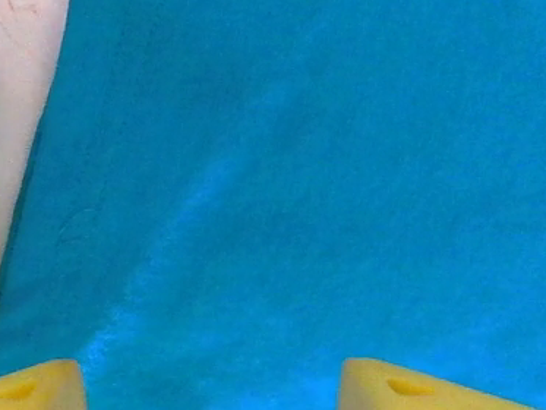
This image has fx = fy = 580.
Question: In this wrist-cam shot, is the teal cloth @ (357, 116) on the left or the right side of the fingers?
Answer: right

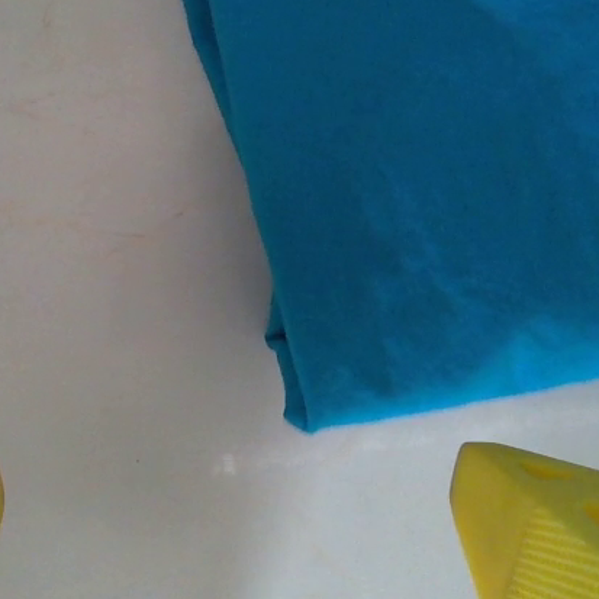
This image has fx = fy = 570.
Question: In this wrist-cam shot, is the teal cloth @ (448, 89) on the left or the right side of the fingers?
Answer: right

